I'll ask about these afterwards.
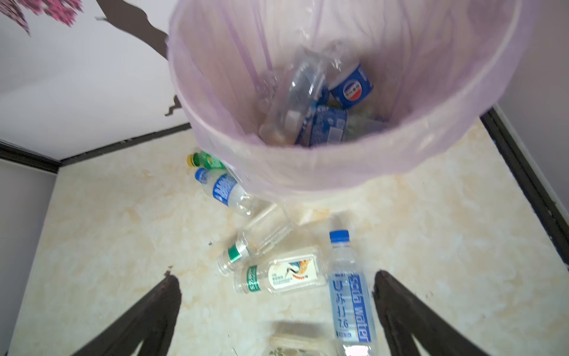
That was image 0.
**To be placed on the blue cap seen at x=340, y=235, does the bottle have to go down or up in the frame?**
up

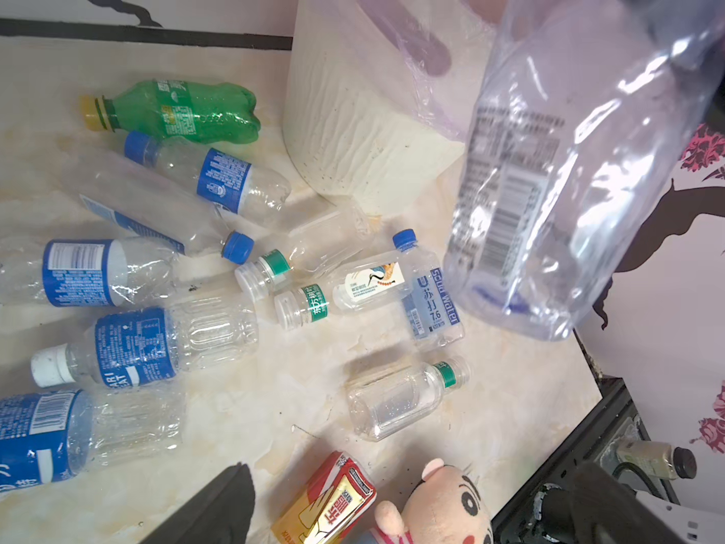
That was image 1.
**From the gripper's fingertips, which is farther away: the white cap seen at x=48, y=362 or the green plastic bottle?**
green plastic bottle

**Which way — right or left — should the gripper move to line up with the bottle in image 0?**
right

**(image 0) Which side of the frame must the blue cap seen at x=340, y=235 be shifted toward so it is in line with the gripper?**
left

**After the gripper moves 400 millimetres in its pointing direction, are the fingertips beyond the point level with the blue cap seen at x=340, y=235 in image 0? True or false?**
True

